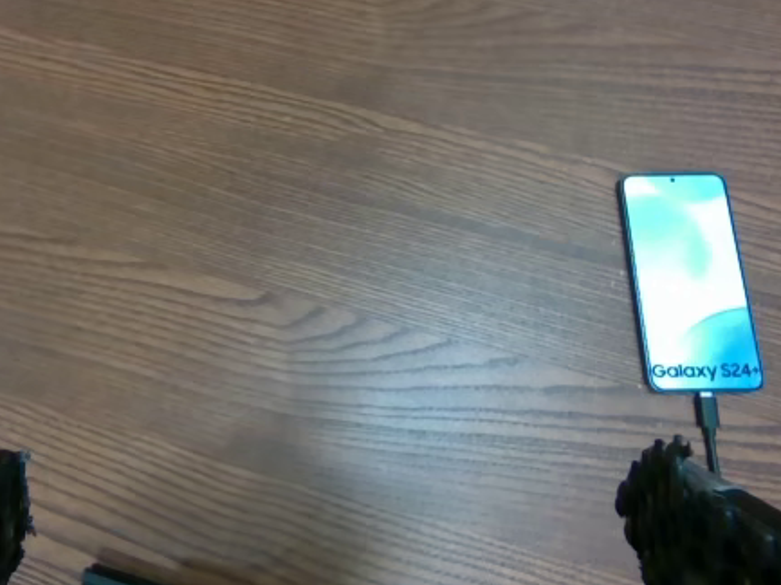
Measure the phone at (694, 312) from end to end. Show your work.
True size ≈ 15.5 cm
Edge pixels: (675, 174), (706, 390)
Size in the image = sqrt((706 - 675)^2 + (390 - 174)^2) = 218 px
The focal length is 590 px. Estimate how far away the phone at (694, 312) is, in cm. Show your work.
Depth = focal length * true size / size in the image = 590 * 15.5 / 218 = 41.9 cm
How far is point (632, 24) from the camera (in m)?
0.470
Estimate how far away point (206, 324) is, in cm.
42.1
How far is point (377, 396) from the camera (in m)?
0.404
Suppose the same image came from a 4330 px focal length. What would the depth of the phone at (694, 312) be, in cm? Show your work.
Depth = focal length * true size / size in the image = 4330 * 15.5 / 218 = 307.9 cm
